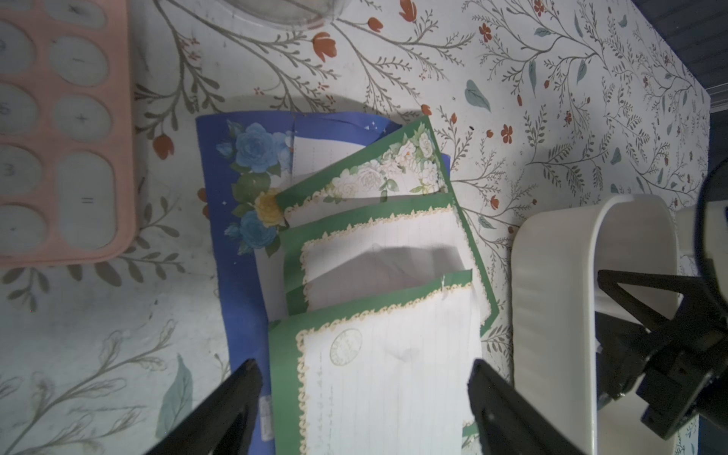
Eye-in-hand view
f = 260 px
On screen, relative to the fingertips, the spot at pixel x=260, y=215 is higher.
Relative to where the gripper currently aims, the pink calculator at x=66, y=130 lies 11.1 cm to the left and 7.5 cm up.
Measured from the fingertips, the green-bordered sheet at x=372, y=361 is 5.1 cm away.
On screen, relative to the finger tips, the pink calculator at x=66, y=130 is higher.
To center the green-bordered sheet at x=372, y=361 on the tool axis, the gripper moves 0.5 cm to the right and 3.9 cm down.
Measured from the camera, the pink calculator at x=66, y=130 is 9.5 cm away.
